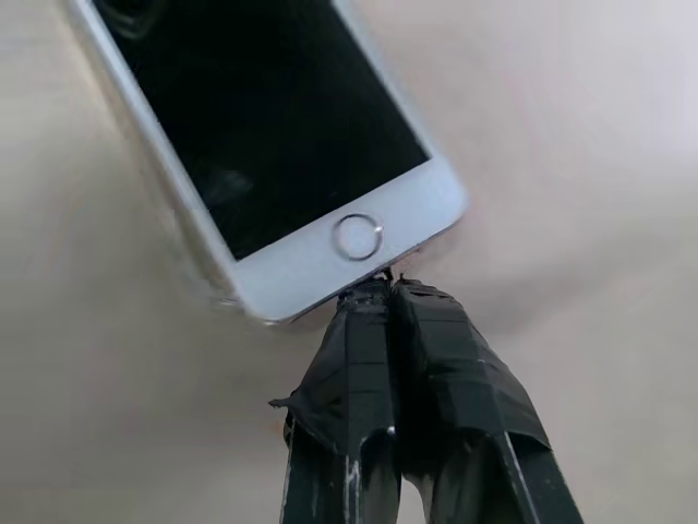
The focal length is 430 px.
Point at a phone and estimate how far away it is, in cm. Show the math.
Position in the image: (303, 177)
Endpoints: (158, 172), (375, 51)
Size in the image = sqrt((375 - 158)**2 + (172 - 51)**2) = 248 px
Actual size ~ 5.9 cm
Distance from the camera = focal length * actual size / size in the image = 430 * 5.9 / 248 = 10.2 cm
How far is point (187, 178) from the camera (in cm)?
8.9
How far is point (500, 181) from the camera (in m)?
0.12
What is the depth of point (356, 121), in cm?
10.1
